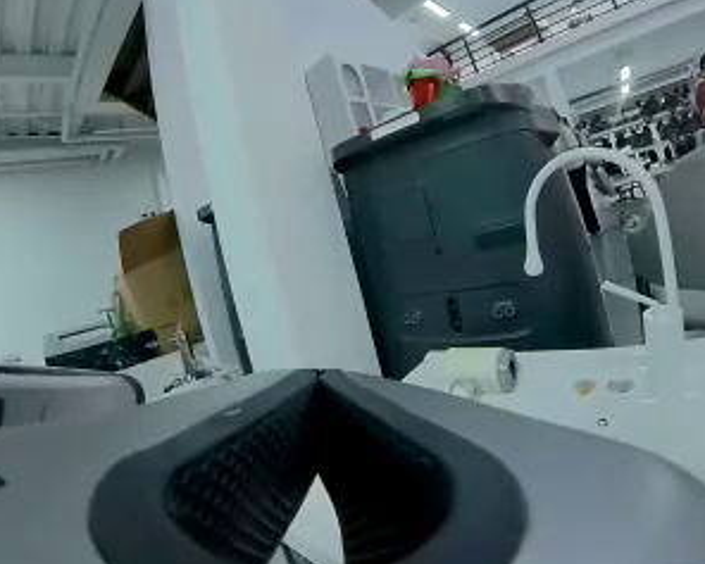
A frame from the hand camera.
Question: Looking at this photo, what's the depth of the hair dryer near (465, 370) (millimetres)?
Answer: 624 mm or so.

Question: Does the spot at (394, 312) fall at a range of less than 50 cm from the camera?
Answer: Nope.

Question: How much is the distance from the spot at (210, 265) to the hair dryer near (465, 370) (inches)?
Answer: About 53.3 in.

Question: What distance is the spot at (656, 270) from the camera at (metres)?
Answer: Maybe 0.662 m.

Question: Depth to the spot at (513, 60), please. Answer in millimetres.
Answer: Roughly 4948 mm from the viewpoint.

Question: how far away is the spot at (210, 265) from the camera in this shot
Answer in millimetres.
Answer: Roughly 1645 mm.

